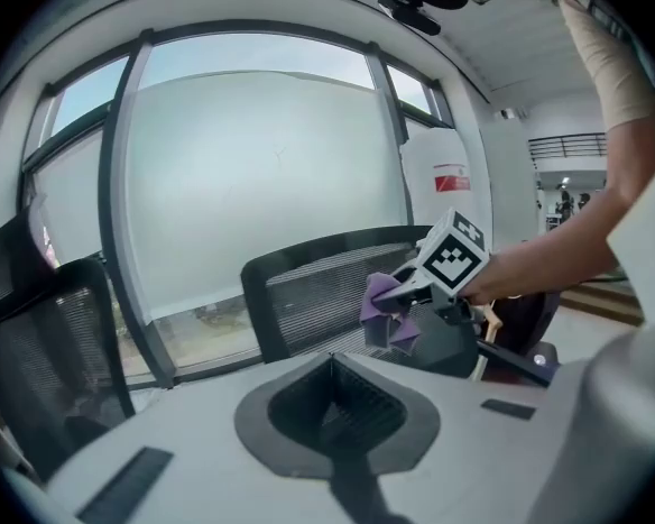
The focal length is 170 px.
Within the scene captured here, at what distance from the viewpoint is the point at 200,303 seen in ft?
2.349

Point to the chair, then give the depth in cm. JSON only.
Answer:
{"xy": [304, 290], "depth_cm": 29.9}

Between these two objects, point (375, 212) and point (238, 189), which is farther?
point (375, 212)

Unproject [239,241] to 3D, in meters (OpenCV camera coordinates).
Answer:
(-0.430, -0.100, 0.770)

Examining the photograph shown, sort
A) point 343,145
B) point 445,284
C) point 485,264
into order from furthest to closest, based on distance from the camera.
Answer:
1. point 343,145
2. point 445,284
3. point 485,264

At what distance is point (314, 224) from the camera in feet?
3.007

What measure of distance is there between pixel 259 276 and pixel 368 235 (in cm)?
23.8

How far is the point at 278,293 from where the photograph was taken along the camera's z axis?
0.909 feet

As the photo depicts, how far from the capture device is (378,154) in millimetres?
1031

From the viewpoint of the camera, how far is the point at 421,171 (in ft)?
1.894

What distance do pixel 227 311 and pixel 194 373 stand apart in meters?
0.375

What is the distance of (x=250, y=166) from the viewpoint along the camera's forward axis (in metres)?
0.739

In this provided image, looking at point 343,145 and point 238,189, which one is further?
point 343,145

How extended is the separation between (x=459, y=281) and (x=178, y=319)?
1.091 meters

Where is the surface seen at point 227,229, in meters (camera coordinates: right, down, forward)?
(-0.483, -0.158, 0.738)

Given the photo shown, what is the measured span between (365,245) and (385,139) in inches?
44.99

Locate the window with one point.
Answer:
[259,171]

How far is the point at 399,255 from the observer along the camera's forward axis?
0.387 meters

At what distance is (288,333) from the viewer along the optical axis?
276 millimetres
